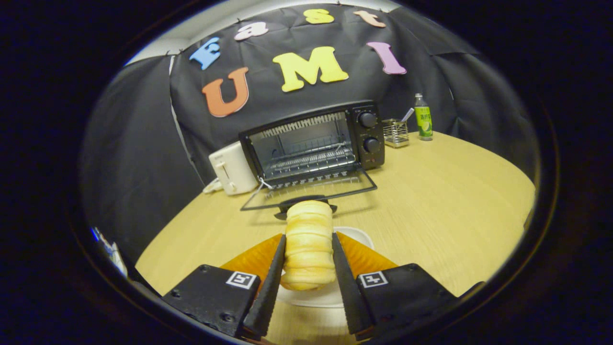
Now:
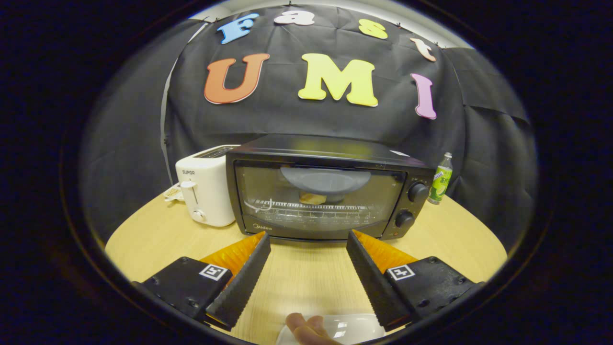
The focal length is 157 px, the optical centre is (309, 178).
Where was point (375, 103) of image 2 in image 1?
[346, 76]
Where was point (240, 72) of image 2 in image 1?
[231, 87]
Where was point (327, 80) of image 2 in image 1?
[300, 71]
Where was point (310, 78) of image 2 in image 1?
[286, 74]
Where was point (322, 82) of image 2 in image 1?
[296, 74]
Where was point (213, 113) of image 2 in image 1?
[223, 124]
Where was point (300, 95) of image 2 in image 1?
[284, 89]
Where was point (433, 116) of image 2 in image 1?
[402, 71]
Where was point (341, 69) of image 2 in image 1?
[307, 59]
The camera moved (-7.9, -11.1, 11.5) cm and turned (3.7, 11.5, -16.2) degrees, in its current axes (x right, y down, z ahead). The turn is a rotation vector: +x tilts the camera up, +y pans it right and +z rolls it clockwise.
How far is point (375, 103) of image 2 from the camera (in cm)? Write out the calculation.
Match in image 1: (346, 76)
Lens distortion: too large to triangulate
Estimated depth ≈ 54.9 cm
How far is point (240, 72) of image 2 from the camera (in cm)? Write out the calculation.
Match in image 1: (231, 87)
Lens distortion: too large to triangulate
Estimated depth ≈ 48.2 cm
